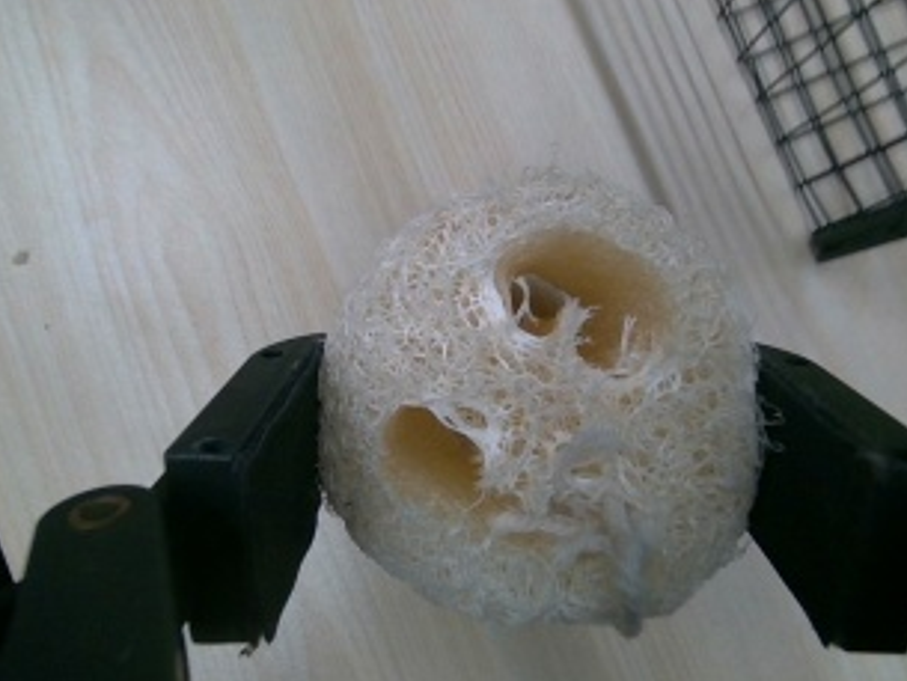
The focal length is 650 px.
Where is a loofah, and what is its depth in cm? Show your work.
Position in the image: (542, 426)
Edge pixels: (525, 621), (559, 173)
Apparent size = sqrt((559 - 525)^2 + (621 - 173)^2) = 449 px
Physical size: about 5.0 cm
Depth = focal length * physical size / apparent size = 650 * 5.0 / 449 = 7.2 cm
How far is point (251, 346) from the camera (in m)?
0.172
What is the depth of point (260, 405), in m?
0.074
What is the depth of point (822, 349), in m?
0.177
